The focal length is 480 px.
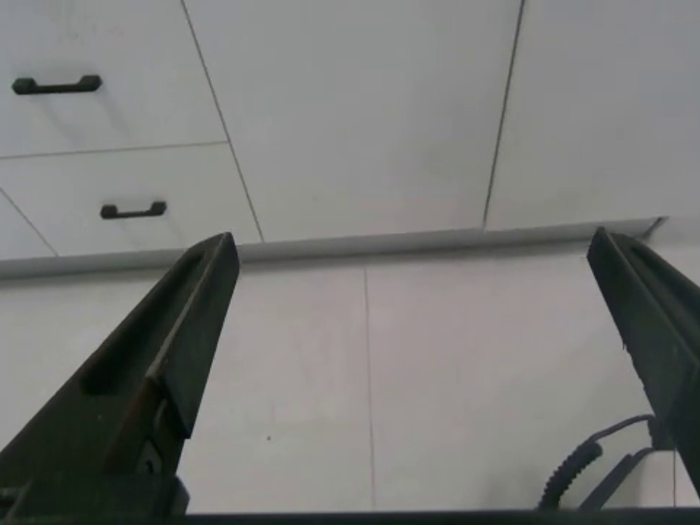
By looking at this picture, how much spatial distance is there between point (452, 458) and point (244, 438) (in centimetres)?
31.1

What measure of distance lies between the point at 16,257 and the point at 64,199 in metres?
0.19

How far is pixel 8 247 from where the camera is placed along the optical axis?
2.673ft

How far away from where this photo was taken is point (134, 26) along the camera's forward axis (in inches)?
21.50

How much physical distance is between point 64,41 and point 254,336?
19.30 inches

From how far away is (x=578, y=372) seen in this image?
0.73m

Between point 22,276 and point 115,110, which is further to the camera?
point 22,276

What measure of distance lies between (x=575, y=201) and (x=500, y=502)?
486mm

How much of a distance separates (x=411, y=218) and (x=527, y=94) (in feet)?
0.86

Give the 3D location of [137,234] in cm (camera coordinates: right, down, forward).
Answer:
(-35.1, -4.7, 79.5)

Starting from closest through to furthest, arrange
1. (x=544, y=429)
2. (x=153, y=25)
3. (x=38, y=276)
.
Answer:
(x=153, y=25)
(x=544, y=429)
(x=38, y=276)

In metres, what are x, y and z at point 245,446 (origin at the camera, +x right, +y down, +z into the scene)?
(-0.155, 0.274, 0.701)

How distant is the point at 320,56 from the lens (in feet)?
1.89

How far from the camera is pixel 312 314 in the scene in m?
0.84

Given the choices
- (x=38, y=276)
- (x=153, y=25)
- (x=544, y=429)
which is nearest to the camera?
(x=153, y=25)

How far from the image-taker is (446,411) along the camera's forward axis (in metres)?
0.71

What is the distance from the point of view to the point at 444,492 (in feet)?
2.10

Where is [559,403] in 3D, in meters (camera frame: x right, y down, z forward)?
(0.323, 0.218, 0.704)

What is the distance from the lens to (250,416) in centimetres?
73.0

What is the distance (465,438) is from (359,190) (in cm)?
40.8

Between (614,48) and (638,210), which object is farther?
(638,210)

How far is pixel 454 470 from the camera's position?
0.66 meters

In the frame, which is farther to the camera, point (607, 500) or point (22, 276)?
point (22, 276)
